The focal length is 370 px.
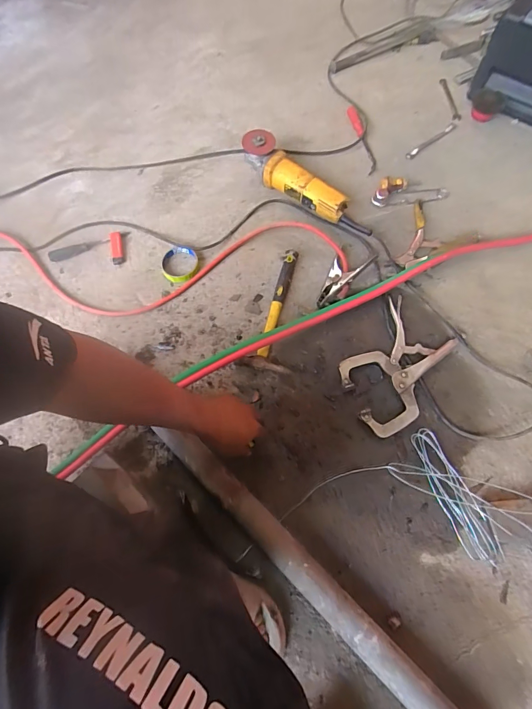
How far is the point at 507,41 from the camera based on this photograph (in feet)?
2.72

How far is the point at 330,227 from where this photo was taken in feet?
2.72

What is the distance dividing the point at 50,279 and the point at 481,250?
0.93 m

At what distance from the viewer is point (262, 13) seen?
1.16m

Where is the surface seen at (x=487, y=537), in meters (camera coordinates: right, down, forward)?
(0.358, 0.295, 0.592)

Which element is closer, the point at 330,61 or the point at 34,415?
the point at 34,415

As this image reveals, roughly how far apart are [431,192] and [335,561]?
0.82 meters

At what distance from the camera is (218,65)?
3.556 ft

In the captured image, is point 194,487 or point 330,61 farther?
point 330,61

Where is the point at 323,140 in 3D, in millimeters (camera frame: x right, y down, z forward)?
(146, -544, 933)

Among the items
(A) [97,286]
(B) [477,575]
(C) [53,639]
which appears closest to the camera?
(C) [53,639]

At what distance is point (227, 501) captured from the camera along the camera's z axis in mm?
582

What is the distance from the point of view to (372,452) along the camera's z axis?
653 mm

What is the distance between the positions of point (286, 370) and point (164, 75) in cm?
101.1

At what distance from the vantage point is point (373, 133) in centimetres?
92.3

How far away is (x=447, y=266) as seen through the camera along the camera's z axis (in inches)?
30.77

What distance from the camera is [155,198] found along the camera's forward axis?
895 mm

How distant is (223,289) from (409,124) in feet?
2.18

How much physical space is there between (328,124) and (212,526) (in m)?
0.97

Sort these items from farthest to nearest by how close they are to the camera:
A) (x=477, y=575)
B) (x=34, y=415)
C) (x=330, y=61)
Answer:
(x=330, y=61)
(x=34, y=415)
(x=477, y=575)

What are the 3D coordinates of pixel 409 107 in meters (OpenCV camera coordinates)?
(0.377, -0.649, 0.963)

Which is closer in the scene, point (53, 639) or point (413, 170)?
point (53, 639)

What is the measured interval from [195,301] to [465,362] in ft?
1.81
